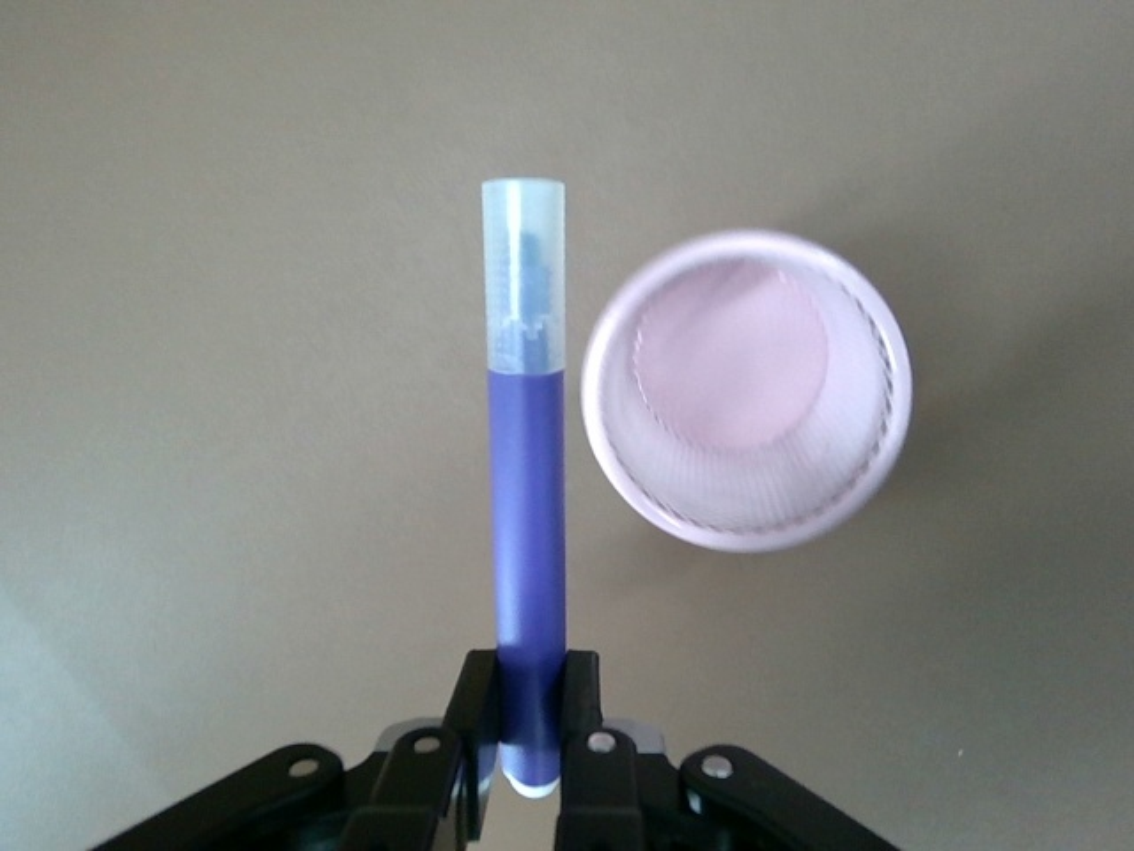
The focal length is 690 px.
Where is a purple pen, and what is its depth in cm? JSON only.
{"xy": [525, 311], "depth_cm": 13.3}
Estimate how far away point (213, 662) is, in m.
0.371
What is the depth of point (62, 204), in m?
0.324
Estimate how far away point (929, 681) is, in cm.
30.0
